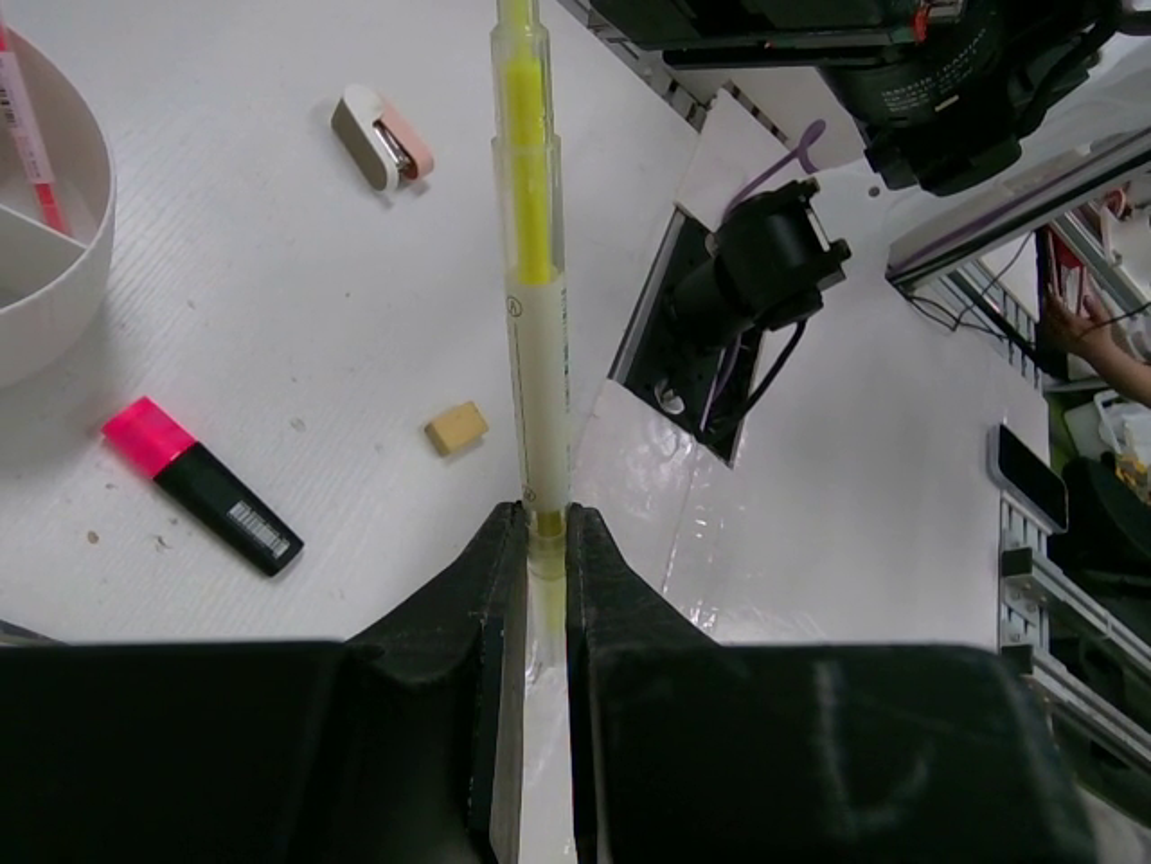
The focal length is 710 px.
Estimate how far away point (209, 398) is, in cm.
36.1
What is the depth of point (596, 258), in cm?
55.0
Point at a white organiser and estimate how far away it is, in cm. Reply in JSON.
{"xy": [54, 274], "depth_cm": 27.4}
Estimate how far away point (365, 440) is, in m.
0.40
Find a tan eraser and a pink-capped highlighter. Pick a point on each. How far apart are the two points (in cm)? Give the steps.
Tan eraser: at (457, 427), depth ≈ 42.4 cm
Pink-capped highlighter: at (150, 440), depth ≈ 32.7 cm
Difference in the image plane ≈ 12.8 cm
Depth difference = 42.4 − 32.7 = 9.7 cm
Total distance = √(difference in the image plane² + depth difference²) = √(12.8² + 9.7²) = 16.1 cm
